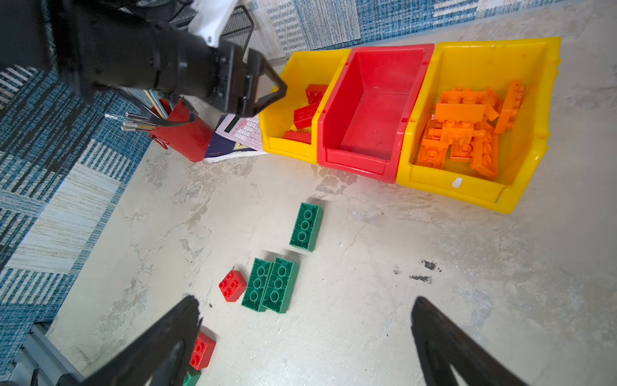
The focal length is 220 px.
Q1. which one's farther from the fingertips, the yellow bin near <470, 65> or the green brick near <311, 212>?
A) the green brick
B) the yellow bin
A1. B)

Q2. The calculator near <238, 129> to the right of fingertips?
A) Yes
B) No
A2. B)

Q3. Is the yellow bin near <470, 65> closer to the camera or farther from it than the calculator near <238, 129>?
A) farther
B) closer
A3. B)

